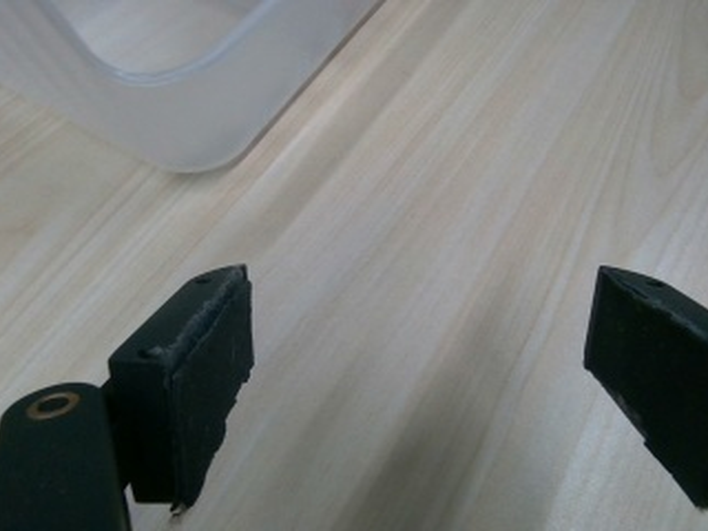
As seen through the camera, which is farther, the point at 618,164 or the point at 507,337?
the point at 618,164

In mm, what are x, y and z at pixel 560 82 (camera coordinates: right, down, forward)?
(83, -73, 188)

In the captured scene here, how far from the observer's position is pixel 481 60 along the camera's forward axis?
0.194m

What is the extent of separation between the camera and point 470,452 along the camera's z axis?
5.11 inches

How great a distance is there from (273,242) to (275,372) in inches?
1.71

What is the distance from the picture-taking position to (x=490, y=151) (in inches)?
6.85

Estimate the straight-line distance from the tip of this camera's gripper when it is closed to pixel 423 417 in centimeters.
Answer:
4.2

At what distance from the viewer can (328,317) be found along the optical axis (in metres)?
0.148

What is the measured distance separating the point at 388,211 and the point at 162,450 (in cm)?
11.3

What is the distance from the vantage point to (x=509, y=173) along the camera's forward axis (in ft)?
0.556

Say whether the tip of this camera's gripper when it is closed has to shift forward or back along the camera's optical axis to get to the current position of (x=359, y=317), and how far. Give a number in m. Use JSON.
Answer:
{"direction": "forward", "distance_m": 0.035}

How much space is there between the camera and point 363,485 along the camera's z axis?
127 millimetres

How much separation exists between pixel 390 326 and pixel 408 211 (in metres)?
0.042

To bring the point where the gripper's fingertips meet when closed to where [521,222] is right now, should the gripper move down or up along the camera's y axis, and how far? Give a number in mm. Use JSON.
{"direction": "up", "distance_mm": 22}

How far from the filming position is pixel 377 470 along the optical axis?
5.07 inches

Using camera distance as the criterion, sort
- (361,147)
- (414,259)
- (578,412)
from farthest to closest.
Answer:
(361,147), (414,259), (578,412)

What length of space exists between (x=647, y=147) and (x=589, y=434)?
0.110 m

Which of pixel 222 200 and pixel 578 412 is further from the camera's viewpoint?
pixel 222 200

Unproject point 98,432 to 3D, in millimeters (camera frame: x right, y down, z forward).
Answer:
(-31, 20, 59)

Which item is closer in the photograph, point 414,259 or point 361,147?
point 414,259

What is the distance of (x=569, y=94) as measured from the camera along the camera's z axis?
185 millimetres

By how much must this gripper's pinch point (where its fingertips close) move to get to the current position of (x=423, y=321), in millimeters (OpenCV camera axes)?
(6, 10, 34)

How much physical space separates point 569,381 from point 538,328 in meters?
0.018

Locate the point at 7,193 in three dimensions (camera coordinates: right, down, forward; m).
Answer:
(-0.119, -0.025, 0.170)

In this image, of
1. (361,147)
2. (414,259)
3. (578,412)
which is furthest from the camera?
(361,147)

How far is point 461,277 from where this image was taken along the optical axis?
153 mm

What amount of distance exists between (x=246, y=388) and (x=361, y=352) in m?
0.035
